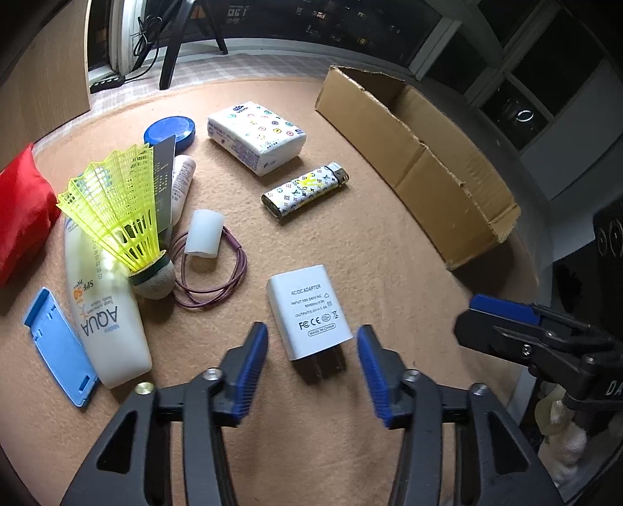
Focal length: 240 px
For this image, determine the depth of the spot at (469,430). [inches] 1.9
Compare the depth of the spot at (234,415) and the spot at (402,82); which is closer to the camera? spot at (234,415)
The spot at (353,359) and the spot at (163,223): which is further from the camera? spot at (353,359)
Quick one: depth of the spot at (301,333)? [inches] 4.5
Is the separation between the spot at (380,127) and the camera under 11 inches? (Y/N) Y
